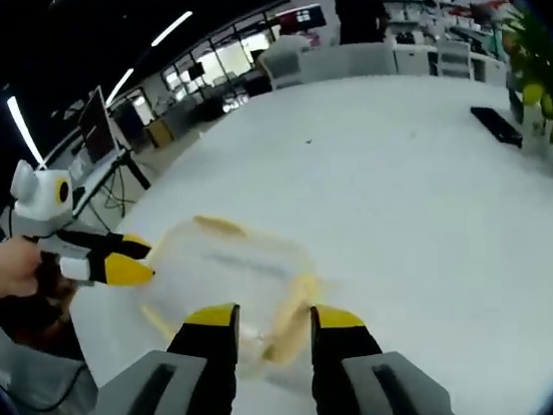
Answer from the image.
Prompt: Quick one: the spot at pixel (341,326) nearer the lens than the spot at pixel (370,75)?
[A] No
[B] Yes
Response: B

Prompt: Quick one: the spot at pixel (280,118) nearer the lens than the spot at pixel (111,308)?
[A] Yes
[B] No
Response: B

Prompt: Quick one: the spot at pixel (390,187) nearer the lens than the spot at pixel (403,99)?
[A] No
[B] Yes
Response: B

